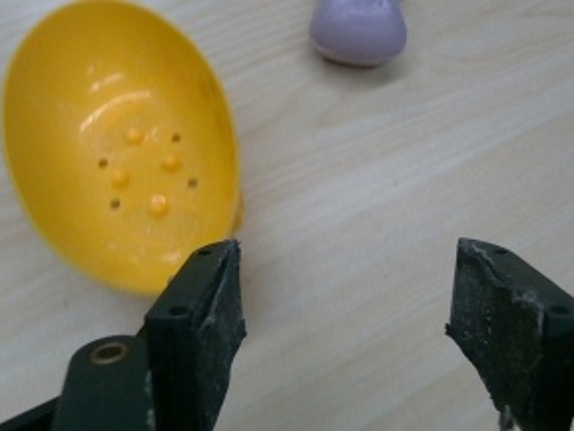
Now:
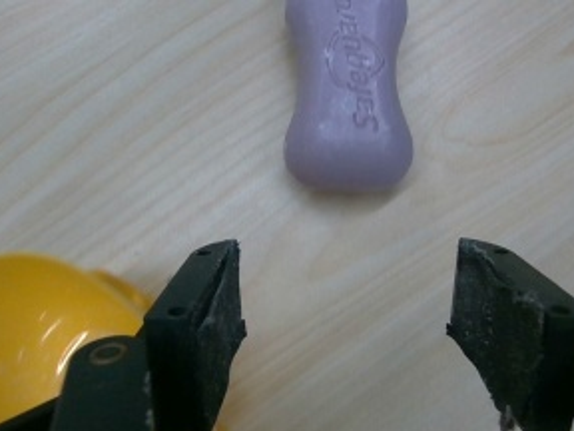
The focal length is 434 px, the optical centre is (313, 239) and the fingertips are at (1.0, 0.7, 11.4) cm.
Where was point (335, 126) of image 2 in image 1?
[349, 2]
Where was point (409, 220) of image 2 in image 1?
[402, 99]
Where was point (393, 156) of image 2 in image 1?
[392, 26]
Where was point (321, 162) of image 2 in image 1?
[337, 23]
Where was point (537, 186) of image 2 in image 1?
[503, 92]
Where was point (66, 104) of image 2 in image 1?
out of view
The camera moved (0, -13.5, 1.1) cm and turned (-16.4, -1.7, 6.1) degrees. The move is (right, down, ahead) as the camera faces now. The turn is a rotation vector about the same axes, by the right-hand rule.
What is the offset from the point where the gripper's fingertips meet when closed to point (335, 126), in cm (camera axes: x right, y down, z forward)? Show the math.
Match in image 1: (349, 2)
Lens distortion: small
With the camera's turn undone = (349, 2) rotated by (16.4, 1.7, -6.1) degrees = (333, -201)
Parallax in y = -201 - 126 = -327 px
Pixels from centre = -201 - 239 = -440 px
Depth = (focal length × move down - pixels from centre × move ahead) / parallax = (434 × (-13.5) - (-440) × 1.1) / (-327) = (-5859 - (-484)) / (-327) = -5375 / (-327) = 16.4 cm
Right of the camera = (x - centre x) × depth / focal length = (335 - 313) × 16.4 / 434 = 0.8 cm
Down from the camera = (y - centre y) × depth / focal length = (126 - 239) × 16.4 / 434 = -4.3 cm
Offset = (right, down, depth) - fingertips = (0.8, -4.3, 16.4) - (1.0, 0.7, 11.4) = (-0.2, -5.0, 5.0) cm
Is that point where the fingertips would close? no
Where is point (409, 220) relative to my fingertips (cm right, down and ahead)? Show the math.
Match in image 1: (402, 99)
Lens distortion: small
With the camera's turn undone = (402, 99) rotated by (16.4, 1.7, -6.1) degrees = (405, -70)
Parallax in y = -70 - 220 = -290 px
Pixels from centre = -70 - 239 = -309 px
Depth = (focal length × move down - pixels from centre × move ahead) / parallax = (434 × (-13.5) - (-309) × 1.1) / (-290) = (-5859 - (-339.9)) / (-290) = -5519.1 / (-290) = 19.0 cm
Right of the camera = (x - centre x) × depth / focal length = (409 - 313) × 19.0 / 434 = 4.2 cm
Down from the camera = (y - centre y) × depth / focal length = (220 - 239) × 19.0 / 434 = -0.8 cm
Offset = (right, down, depth) - fingertips = (4.2, -0.8, 19.0) - (1.0, 0.7, 11.4) = (3.2, -1.5, 7.6) cm
Is that point where the fingertips would close? no
